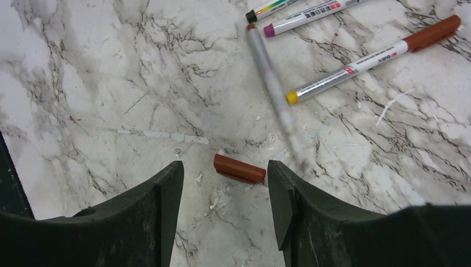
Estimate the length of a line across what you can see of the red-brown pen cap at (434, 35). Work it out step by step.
Physical size ≈ 1.4 cm
Edge pixels: (430, 26), (437, 42)
Apparent size = √((437 - 430)² + (42 - 26)²) = 17 px
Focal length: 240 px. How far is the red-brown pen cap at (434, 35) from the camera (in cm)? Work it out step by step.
Distance = focal length × physical size / apparent size = 240 × 1.4 / 17 = 19.8 cm
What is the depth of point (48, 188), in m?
0.22
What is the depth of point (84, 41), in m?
0.25
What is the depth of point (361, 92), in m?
0.19
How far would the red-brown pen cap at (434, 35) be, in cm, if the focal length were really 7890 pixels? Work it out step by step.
Distance = focal length × physical size / apparent size = 7890 × 1.4 / 17 = 649.8 cm
